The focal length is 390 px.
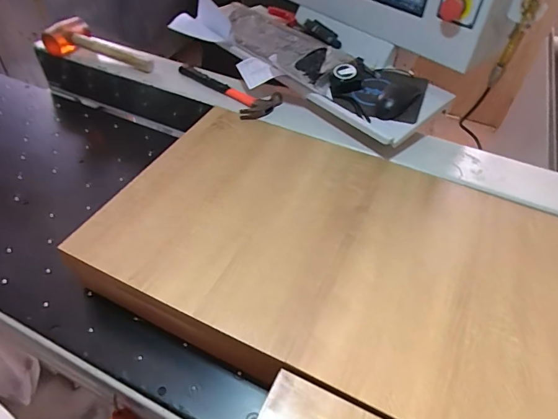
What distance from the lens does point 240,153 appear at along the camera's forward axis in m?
0.754

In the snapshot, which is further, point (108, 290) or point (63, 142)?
point (63, 142)

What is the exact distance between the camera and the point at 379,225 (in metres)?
0.641

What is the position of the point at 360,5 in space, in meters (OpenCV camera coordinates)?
(0.174, -0.435, 0.824)

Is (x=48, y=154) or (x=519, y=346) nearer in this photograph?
(x=519, y=346)

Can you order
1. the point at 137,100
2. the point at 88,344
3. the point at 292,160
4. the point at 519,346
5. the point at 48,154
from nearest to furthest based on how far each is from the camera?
the point at 519,346 < the point at 88,344 < the point at 292,160 < the point at 48,154 < the point at 137,100

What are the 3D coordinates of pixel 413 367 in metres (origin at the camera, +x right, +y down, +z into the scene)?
(0.170, 0.199, 0.487)

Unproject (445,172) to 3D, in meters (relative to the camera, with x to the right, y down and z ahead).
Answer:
(0.327, -0.074, 0.757)

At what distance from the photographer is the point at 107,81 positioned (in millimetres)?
977

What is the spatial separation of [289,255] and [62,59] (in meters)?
0.795

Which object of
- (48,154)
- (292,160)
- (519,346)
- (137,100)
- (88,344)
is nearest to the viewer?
(519,346)

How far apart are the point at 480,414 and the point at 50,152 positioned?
0.958m

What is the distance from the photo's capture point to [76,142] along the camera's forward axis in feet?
3.018

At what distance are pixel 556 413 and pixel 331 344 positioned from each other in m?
0.269

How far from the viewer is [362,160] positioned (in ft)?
2.474

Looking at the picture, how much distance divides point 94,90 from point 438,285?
3.259 ft

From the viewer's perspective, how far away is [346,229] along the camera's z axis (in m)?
0.637

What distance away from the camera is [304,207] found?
0.662 meters

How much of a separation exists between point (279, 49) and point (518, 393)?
30.68 inches

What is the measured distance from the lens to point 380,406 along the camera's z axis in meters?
0.453

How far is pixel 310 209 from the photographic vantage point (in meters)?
0.661

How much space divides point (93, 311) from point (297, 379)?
372 millimetres

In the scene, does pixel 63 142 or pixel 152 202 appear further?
pixel 63 142
